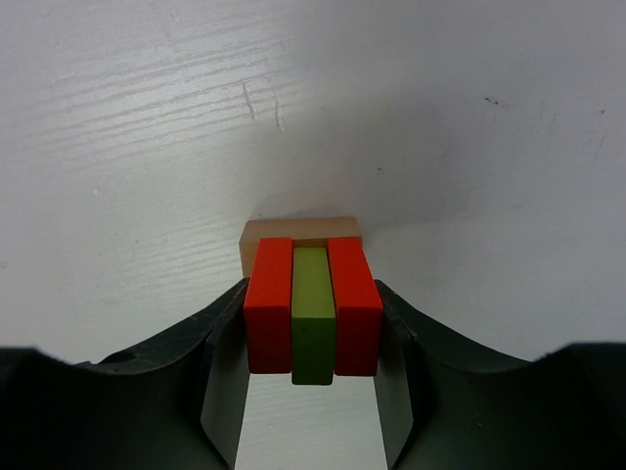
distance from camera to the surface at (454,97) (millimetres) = 155
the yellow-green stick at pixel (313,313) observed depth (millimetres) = 109
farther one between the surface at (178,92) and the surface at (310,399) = surface at (310,399)
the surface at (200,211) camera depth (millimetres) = 173
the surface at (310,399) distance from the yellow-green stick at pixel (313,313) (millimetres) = 130
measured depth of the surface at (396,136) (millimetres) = 161
